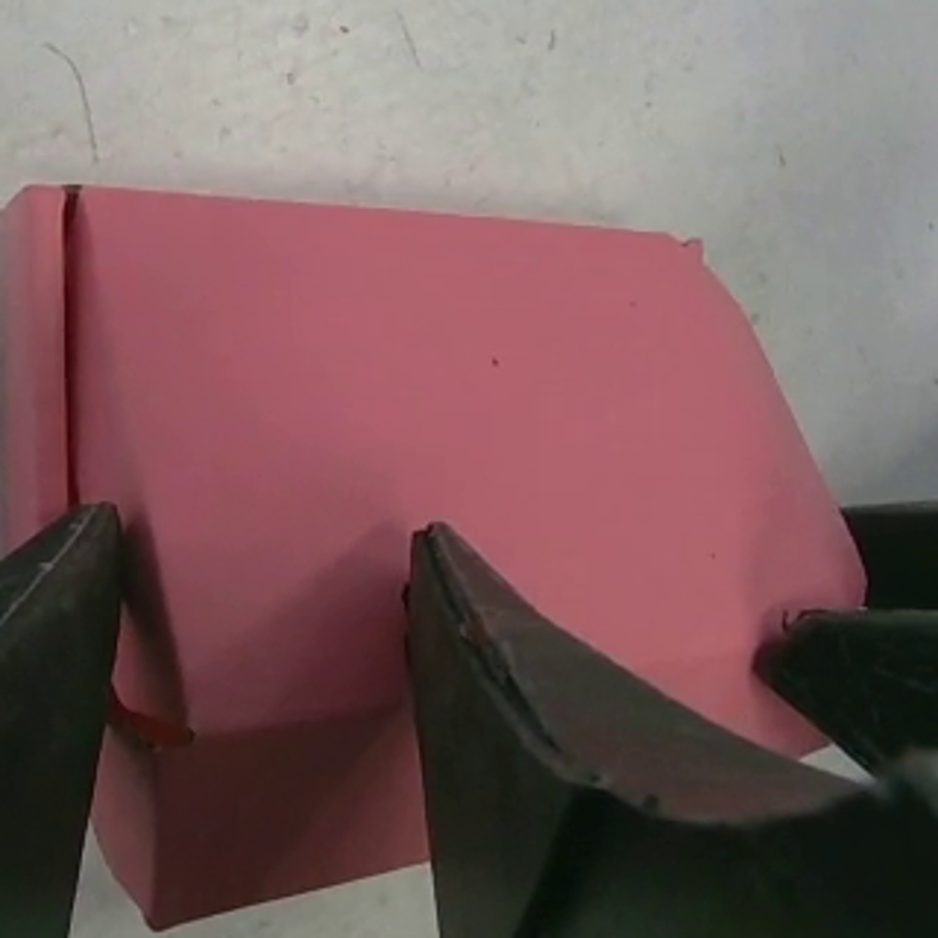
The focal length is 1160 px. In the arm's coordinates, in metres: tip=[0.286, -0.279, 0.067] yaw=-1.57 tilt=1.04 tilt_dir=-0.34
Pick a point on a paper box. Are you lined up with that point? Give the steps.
Paper box: pixel (394, 353)
Where the gripper would land if lowered vertically: (250, 540)
Error right in the picture ≈ 0.030 m
Error up in the picture ≈ 0.028 m
Picture right, in the arm's axes = (cos(yaw), sin(yaw)) = (cos(-1.57), sin(-1.57)) = (0.001, -1.000)
Picture up, in the arm's axes = (-sin(yaw), cos(yaw)) = (1.000, 0.001)
Move = error right * picture right + error up * picture up = 0.030 * (0.001, -1.000) + 0.028 * (1.000, 0.001) = (0.028, -0.030) m
New position = tip + move = (0.286, -0.279) + (0.028, -0.030) = (0.314, -0.309) m
Distance to move = sqrt(0.028^2 + (-0.030)^2) = 0.041 m
Lined up (within 0.02 m)? 0.041 >= 0.02, so no
